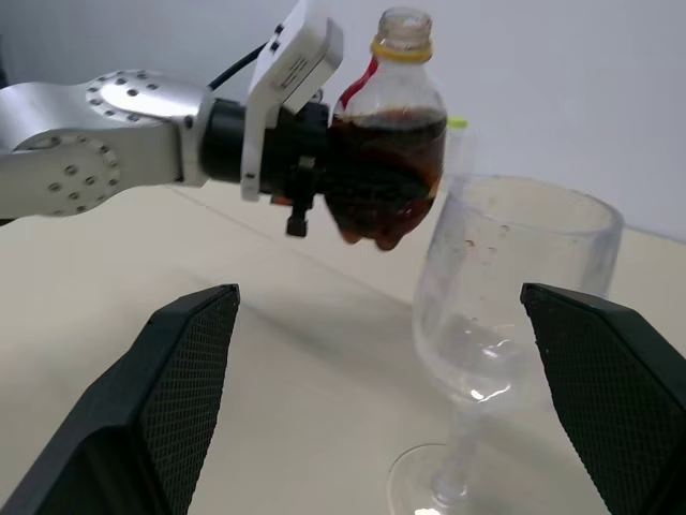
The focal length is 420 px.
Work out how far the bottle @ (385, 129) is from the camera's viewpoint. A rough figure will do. 9 in
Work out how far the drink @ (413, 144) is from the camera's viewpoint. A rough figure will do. 9 in
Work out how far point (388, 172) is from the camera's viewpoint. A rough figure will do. 10 in
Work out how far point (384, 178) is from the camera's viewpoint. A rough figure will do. 10 in
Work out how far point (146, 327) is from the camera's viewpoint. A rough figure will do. 3 in
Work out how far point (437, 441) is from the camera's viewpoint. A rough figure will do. 10 in
